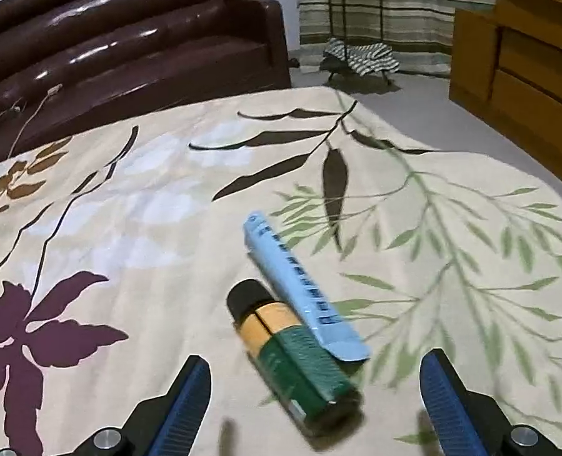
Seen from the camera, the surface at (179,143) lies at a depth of 34.5 centimetres.
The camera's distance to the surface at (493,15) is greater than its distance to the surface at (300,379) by 108.3 centimetres.
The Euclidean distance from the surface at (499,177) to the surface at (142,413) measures 24.4 centimetres.
